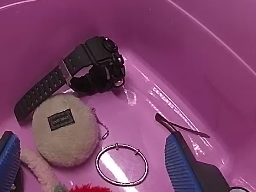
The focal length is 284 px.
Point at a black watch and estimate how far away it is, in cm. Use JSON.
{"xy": [82, 72], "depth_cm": 28.1}
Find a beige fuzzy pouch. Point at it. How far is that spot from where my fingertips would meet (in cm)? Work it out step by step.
Where the fingertips would meet: at (95, 150), depth ≈ 12.9 cm
Beige fuzzy pouch: at (63, 136), depth ≈ 26.3 cm
Ahead = object depth - fingertip depth = 26.3 - 12.9 = 13.4 cm
Right of the fingertips ≈ -2.8 cm
Down from the fingertips ≈ 2.4 cm
Total distance = sqrt(ahead^2 + right^2 + down^2) = sqrt(13.4^2 + (-2.8)^2 + 2.4^2) = 13.9 cm
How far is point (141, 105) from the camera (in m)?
0.307
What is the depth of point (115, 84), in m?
0.299
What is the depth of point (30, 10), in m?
0.241
